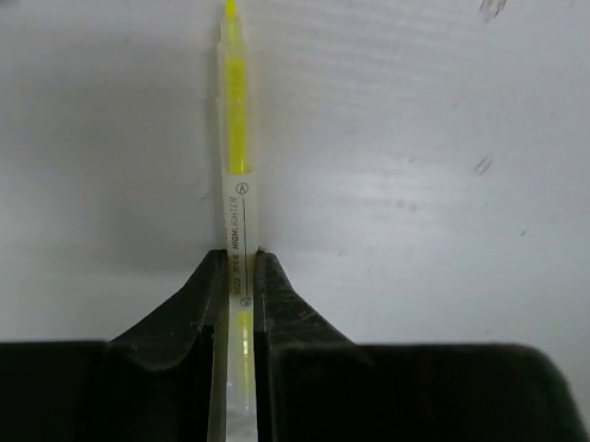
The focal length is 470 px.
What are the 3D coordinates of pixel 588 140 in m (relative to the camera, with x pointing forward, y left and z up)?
(0.145, -0.089, 0.024)

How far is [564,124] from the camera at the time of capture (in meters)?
0.14

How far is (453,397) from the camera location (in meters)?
0.03

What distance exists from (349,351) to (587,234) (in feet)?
0.52

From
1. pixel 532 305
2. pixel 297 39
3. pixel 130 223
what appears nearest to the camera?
pixel 297 39

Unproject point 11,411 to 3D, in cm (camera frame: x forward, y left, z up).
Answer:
(3.0, 1.9, -1.3)

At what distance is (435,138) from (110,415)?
0.12 meters

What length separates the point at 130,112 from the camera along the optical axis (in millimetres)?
128

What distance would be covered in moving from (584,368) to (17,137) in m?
0.22

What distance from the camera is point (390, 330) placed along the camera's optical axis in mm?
175

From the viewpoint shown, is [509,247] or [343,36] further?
[509,247]

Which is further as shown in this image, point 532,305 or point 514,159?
point 532,305

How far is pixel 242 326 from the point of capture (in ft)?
0.45

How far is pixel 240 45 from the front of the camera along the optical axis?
118 millimetres

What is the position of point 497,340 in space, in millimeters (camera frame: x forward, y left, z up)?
(181, -76, -45)

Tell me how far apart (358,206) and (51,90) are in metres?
0.10

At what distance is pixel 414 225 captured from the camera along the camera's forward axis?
15.4 centimetres

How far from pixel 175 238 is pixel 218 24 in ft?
0.22

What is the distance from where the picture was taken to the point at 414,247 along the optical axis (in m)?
0.16

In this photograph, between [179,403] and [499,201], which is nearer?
[179,403]

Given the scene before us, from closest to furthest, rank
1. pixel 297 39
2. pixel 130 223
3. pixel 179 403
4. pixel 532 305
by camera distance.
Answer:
pixel 179 403, pixel 297 39, pixel 130 223, pixel 532 305

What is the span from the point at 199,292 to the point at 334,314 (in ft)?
0.25

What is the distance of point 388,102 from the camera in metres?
0.13
